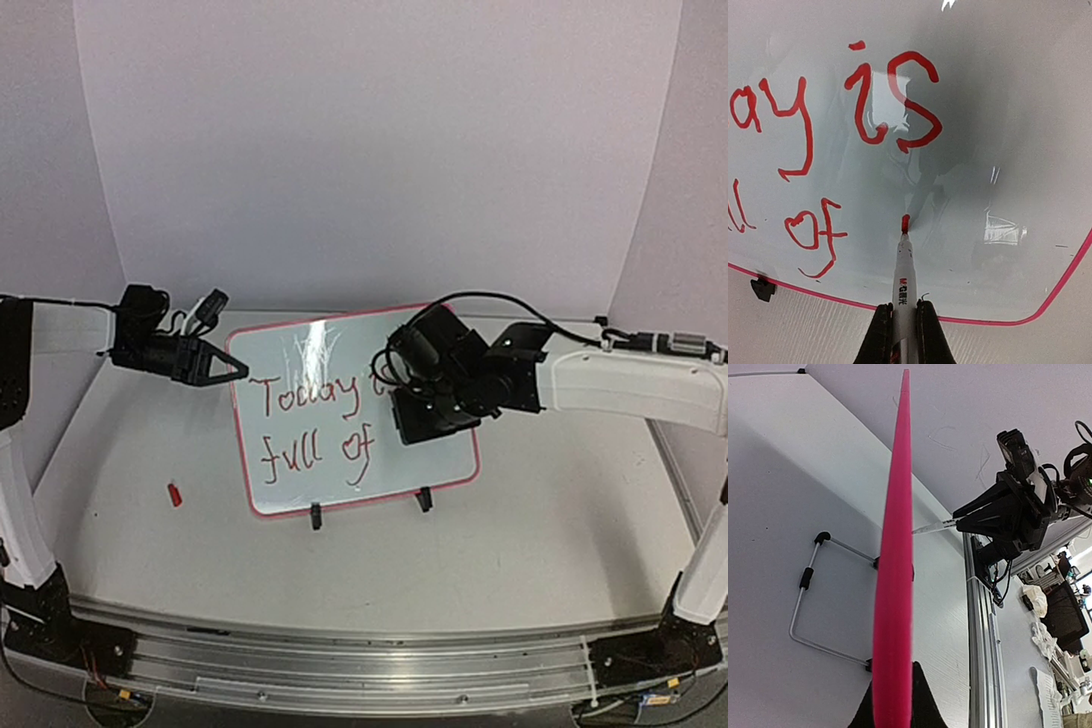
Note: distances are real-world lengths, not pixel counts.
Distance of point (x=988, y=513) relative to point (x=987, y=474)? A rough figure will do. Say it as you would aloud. fifty-three centimetres
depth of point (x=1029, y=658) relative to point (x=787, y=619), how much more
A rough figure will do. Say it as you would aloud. forty-five centimetres
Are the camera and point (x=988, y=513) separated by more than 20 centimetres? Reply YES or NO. YES
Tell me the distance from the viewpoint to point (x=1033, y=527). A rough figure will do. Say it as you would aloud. twenty-eight centimetres
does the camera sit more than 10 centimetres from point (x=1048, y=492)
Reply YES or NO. YES
